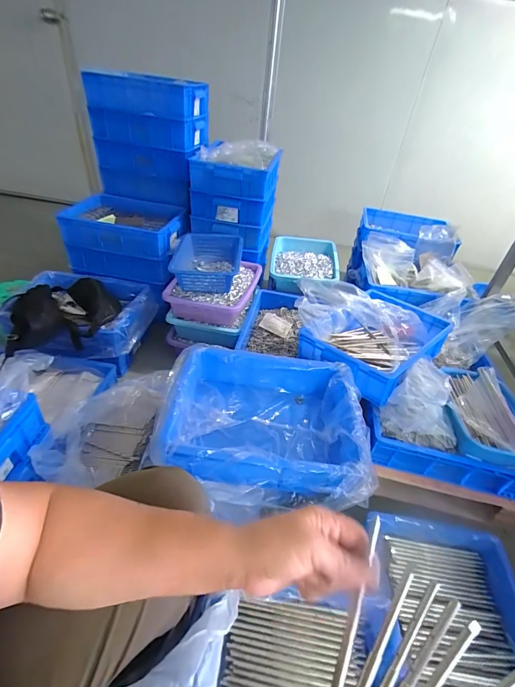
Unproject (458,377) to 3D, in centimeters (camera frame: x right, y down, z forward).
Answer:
(58.4, 9.9, 96.9)

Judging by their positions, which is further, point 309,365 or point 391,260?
point 391,260

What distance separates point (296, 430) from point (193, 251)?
2.807 feet

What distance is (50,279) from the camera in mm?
1316

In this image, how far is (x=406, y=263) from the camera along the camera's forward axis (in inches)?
50.45

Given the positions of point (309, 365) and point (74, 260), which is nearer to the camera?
point (309, 365)

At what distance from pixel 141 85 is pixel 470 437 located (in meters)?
1.58

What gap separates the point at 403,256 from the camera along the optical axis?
1.28 metres

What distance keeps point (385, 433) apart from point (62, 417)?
93.1 cm

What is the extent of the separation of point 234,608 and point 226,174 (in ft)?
4.13

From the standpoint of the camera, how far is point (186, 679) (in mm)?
468

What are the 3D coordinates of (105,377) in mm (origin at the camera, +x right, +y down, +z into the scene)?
(-500, 110, 1094)

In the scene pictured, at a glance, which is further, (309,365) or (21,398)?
(309,365)

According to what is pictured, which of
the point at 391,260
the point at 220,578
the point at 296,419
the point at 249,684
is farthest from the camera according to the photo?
the point at 391,260

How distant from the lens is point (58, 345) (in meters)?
1.08

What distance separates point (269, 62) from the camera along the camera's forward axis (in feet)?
4.74

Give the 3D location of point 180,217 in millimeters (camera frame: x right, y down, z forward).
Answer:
(-311, -506, 1340)

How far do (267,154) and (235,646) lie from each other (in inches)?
59.87

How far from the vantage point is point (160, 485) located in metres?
0.40

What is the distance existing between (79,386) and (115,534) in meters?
0.93

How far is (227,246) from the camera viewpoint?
51.66 inches

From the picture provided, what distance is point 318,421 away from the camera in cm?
85.6

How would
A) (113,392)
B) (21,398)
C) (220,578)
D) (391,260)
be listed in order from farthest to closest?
(391,260)
(113,392)
(21,398)
(220,578)
